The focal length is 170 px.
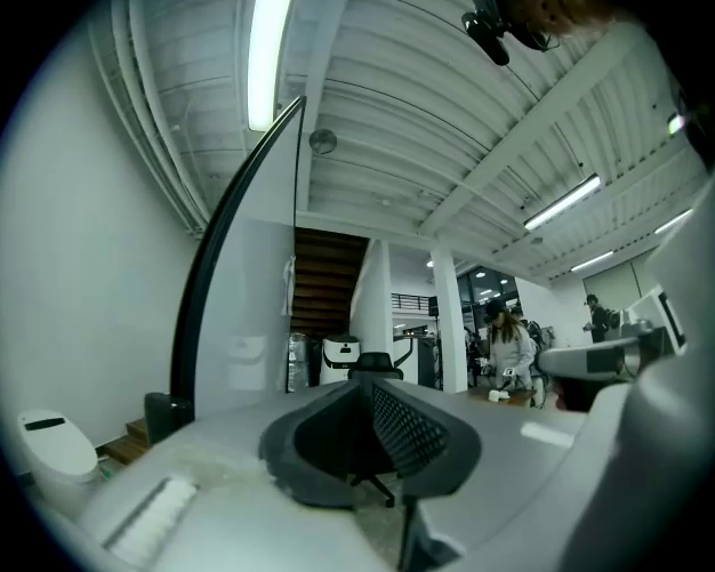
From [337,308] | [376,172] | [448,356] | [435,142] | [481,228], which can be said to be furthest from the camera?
[337,308]

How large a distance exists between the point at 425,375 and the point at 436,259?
1677 mm

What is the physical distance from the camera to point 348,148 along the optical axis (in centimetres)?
137.7

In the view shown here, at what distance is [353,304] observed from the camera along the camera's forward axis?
3.21 meters

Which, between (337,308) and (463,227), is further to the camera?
(337,308)

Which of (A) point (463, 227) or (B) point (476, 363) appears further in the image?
(A) point (463, 227)

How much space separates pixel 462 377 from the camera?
178.5cm

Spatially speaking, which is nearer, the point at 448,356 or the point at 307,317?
the point at 448,356

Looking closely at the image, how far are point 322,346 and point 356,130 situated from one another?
8.708 ft

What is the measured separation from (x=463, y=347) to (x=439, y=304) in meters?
0.67

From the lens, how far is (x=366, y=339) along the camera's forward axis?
8.102 ft

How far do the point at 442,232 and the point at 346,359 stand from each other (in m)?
2.40

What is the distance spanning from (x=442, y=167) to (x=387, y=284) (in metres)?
1.49

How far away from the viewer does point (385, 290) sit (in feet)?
7.00

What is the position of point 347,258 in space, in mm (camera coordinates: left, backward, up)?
(151, -2658, 427)

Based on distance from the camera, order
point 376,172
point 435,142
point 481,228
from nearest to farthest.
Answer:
point 435,142 < point 376,172 < point 481,228

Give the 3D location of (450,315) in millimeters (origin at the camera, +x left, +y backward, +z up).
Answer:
(-1203, -2052, -380)

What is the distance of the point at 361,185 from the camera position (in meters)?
1.77

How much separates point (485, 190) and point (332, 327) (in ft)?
10.93

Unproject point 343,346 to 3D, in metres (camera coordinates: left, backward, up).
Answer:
(0.203, -2.352, -0.858)

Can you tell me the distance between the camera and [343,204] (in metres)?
2.06

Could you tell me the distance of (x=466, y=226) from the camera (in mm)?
2319

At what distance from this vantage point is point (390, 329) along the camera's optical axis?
6.501 feet
